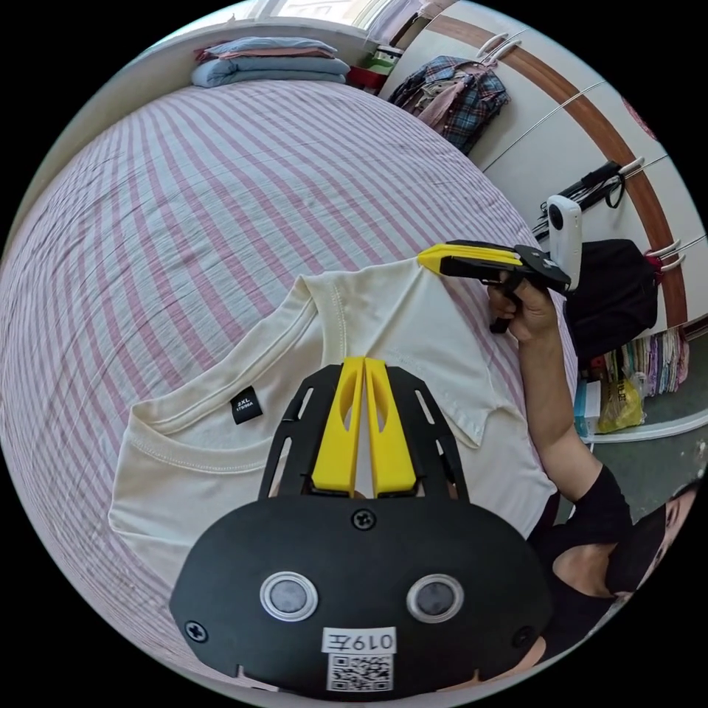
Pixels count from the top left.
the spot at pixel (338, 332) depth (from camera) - 26.4 cm
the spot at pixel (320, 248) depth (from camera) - 29.3 cm
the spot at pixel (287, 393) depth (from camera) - 23.4 cm
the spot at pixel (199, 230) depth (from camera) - 22.1 cm
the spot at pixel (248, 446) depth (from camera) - 20.4 cm
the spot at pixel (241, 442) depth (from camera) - 20.4 cm
